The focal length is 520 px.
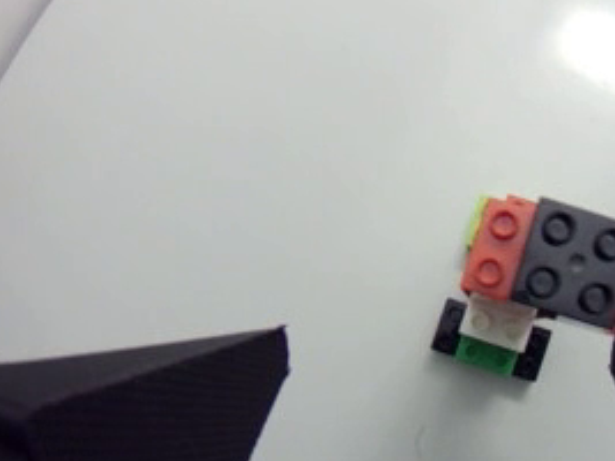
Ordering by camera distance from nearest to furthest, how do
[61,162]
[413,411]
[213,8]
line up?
[413,411] < [213,8] < [61,162]

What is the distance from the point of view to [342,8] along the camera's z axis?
371 millimetres

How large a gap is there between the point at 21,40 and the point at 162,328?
0.393 meters

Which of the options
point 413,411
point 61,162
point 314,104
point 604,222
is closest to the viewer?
point 604,222

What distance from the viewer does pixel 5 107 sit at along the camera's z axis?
0.496 m

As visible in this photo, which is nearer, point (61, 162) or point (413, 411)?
point (413, 411)

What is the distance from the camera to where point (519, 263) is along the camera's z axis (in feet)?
0.451

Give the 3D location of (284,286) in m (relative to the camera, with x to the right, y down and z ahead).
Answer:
(-0.016, 0.037, 0.343)

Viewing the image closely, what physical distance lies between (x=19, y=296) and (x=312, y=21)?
35.3 centimetres

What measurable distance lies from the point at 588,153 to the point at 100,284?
14.64 inches

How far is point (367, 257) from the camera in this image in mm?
328

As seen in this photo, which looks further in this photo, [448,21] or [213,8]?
[213,8]

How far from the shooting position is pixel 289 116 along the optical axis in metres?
0.366

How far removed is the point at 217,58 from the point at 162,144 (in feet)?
0.260

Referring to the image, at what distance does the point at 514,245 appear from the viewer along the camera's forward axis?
153 mm

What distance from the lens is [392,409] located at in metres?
0.305

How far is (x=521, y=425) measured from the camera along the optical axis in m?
0.277

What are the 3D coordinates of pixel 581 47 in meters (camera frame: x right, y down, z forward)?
(0.181, -0.126, 0.303)

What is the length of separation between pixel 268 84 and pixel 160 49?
0.121 metres

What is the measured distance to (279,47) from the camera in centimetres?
38.1

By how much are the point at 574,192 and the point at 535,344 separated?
0.323 ft

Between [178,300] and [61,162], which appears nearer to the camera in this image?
[178,300]

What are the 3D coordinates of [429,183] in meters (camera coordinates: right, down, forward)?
(0.077, -0.030, 0.323)
